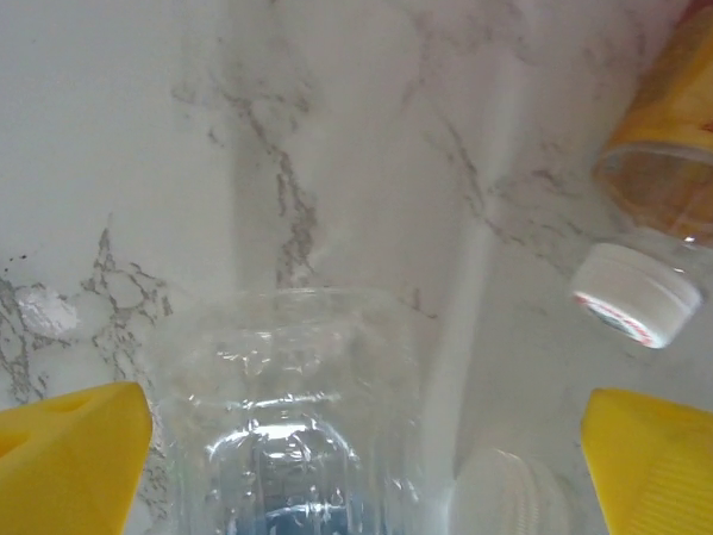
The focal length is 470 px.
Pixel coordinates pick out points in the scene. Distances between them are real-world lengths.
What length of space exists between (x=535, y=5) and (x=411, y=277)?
0.097 m

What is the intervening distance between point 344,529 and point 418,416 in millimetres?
44

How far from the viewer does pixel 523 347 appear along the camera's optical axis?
0.527ft

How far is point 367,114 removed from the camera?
0.471 ft

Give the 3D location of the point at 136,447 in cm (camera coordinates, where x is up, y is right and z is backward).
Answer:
(-3.5, -4.3, -9.1)

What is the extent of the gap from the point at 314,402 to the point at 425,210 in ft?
0.232

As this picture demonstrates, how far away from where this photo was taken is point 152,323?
0.140 m

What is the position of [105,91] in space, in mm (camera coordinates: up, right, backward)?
(50, -71, -131)

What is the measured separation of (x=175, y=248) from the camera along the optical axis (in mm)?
138

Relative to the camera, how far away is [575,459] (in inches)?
6.64

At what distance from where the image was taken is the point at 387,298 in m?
0.151

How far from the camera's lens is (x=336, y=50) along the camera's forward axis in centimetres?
14.0

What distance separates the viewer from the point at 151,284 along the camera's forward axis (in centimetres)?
13.8

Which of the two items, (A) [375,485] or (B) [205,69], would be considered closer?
(B) [205,69]

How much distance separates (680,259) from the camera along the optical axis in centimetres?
12.6

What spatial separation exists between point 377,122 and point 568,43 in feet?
0.231

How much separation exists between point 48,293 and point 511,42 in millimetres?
161

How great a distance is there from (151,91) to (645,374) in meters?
0.192

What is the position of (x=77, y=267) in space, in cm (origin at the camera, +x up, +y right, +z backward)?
(0.0, -8.1, -13.5)

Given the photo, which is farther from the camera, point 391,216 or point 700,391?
point 700,391

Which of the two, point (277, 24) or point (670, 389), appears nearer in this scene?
point (277, 24)
